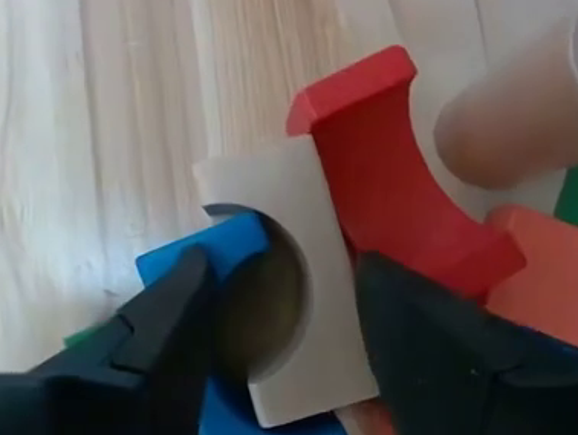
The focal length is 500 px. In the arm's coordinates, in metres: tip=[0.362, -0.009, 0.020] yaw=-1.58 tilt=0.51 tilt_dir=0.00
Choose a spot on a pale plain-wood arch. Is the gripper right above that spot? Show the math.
Pale plain-wood arch: at (331, 278)
Going straight down, the gripper lands at: (282, 277)
Error right in the picture ~ 0.008 m
Error up in the picture ~ 0.000 m
Picture right, in the arm's axes = (cos(yaw), sin(yaw)) = (cos(-1.58), sin(-1.58)) = (-0.009, -1.000)
Picture up, in the arm's axes = (-sin(yaw), cos(yaw)) = (1.000, -0.009)
Move = error right * picture right + error up * picture up = 0.008 * (-0.009, -1.000) + 0.000 * (1.000, -0.009) = (0.000, -0.008) m
Goal = tip + move = (0.362, -0.009) + (0.000, -0.008) = (0.362, -0.017) m
Length of the move = sqrt(0.000**2 + (-0.008)**2) = 0.008 m
Lined up (within 0.02 m)? 0.008 < 0.02, so yes
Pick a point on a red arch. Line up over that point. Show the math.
Red arch: at (386, 170)
Going straight down, the gripper lands at: (282, 277)
Error right in the picture ~ 0.022 m
Error up in the picture ~ 0.022 m
Picture right, in the arm's axes = (cos(yaw), sin(yaw)) = (cos(-1.58), sin(-1.58)) = (-0.009, -1.000)
Picture up, in the arm's axes = (-sin(yaw), cos(yaw)) = (1.000, -0.009)
Move = error right * picture right + error up * picture up = 0.022 * (-0.009, -1.000) + 0.022 * (1.000, -0.009) = (0.022, -0.022) m
Goal = tip + move = (0.362, -0.009) + (0.022, -0.022) = (0.384, -0.031) m
Length of the move = sqrt(0.022**2 + (-0.022)**2) = 0.031 m
Lined up to begin with (within 0.02 m)? 0.031 >= 0.02, so no
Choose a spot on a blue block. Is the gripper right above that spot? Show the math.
Blue block: at (210, 250)
Going straight down, the gripper lands at: (282, 277)
Error right in the picture ~ -0.015 m
Error up in the picture ~ 0.005 m
Picture right, in the arm's axes = (cos(yaw), sin(yaw)) = (cos(-1.58), sin(-1.58)) = (-0.009, -1.000)
Picture up, in the arm's axes = (-sin(yaw), cos(yaw)) = (1.000, -0.009)
Move = error right * picture right + error up * picture up = -0.015 * (-0.009, -1.000) + 0.005 * (1.000, -0.009) = (0.005, 0.015) m
Goal = tip + move = (0.362, -0.009) + (0.005, 0.015) = (0.367, 0.006) m
Length of the move = sqrt(0.005**2 + 0.015**2) = 0.016 m
Lined up (within 0.02 m)? 0.016 < 0.02, so yes
